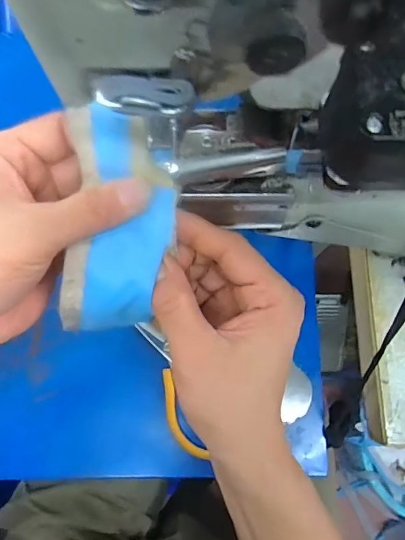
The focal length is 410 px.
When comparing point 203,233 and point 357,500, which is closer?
point 203,233

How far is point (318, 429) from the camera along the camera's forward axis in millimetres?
447

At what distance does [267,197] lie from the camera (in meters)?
0.236

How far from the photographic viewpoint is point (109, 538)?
1.451 ft

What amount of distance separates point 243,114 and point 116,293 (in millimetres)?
122

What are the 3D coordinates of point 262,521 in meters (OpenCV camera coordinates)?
(0.034, 0.143, 0.235)

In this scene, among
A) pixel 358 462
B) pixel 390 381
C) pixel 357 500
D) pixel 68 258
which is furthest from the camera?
pixel 357 500

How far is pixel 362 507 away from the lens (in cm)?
101.4

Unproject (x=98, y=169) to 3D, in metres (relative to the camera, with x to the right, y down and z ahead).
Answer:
(-0.056, -0.054, 0.223)

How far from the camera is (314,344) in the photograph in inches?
18.17

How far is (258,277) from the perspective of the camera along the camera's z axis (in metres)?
0.223

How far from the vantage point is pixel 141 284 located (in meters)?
0.218

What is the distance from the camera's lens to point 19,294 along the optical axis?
0.650 ft

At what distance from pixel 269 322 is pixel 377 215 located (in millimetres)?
98

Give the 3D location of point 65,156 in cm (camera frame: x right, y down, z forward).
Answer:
(-7.5, -6.2, 22.7)

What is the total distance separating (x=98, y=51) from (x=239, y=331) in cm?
14.6

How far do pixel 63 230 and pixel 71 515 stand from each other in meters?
0.386

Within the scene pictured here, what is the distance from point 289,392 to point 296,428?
38 millimetres

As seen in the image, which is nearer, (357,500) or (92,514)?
(92,514)

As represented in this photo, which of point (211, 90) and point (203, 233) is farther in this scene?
point (203, 233)

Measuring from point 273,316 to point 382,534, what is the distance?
3.560ft

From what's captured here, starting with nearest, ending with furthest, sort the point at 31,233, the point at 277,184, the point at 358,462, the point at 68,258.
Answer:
the point at 31,233 < the point at 68,258 < the point at 277,184 < the point at 358,462

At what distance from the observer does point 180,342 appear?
0.213 meters
